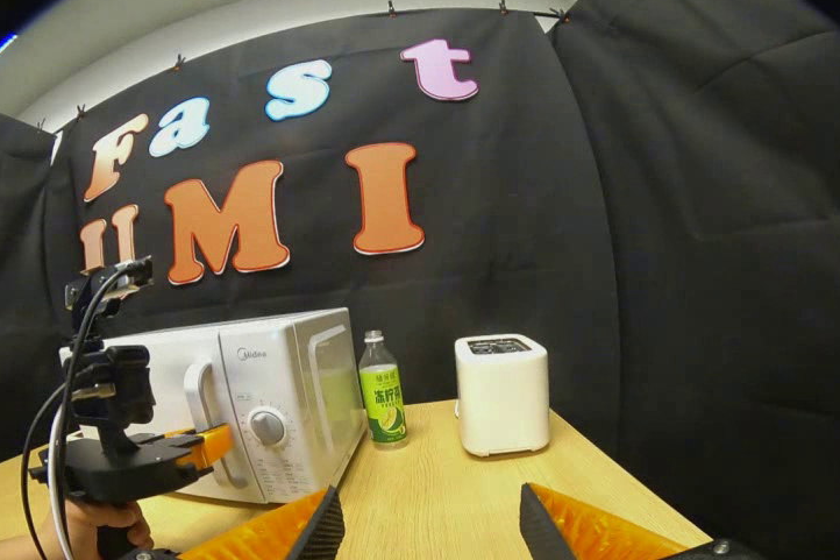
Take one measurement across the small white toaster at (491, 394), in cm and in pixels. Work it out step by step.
Actual size: about 12.1 cm
Opposite edges: (457, 395), (548, 394)
Size in pixels = sqrt((548 - 457)^2 + (395 - 394)^2) = 91 px
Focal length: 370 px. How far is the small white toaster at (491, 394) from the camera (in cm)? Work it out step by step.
Distance from the camera = focal length * actual size / size in pixels = 370 * 12.1 / 91 = 49.2 cm
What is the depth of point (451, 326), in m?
0.82
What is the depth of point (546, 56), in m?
0.75
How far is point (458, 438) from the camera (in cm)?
58.2
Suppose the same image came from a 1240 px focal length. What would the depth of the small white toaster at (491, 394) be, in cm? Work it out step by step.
Distance from the camera = focal length * actual size / size in pixels = 1240 * 12.1 / 91 = 164.9 cm
